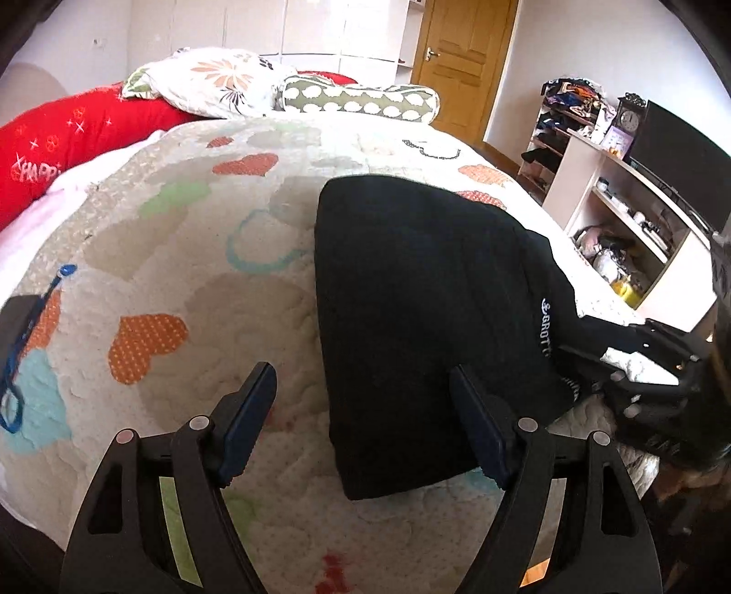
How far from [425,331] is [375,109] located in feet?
2.193

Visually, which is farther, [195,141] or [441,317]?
[195,141]

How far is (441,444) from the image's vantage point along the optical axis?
0.101 metres

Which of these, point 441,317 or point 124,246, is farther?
point 124,246

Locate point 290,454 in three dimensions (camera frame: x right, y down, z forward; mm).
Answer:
(-32, 71, 112)

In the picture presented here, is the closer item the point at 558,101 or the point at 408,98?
the point at 408,98

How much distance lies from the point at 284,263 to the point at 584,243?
1.601 metres

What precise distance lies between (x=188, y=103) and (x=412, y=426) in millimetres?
751

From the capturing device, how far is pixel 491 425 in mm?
71

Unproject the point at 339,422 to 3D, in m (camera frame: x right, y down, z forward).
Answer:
(-0.009, 0.051, 0.107)

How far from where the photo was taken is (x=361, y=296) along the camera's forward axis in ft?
0.444

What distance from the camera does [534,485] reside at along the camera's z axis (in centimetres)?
4.6

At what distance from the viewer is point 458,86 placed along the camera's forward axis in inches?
85.10

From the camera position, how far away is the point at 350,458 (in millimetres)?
99

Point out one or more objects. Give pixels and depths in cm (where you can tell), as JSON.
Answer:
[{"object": "red pillow", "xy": [69, 137]}, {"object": "floral pillow", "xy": [219, 82], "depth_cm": 46.1}, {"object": "heart-patterned quilt", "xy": [192, 256], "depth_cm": 19.1}, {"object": "black pants", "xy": [421, 311], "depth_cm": 13.4}, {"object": "blue cord", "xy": [13, 358]}, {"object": "spotted bolster", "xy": [361, 98], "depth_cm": 56.7}]

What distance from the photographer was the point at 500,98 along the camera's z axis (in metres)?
2.188

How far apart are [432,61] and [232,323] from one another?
3029mm

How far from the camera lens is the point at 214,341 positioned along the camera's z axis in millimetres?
145
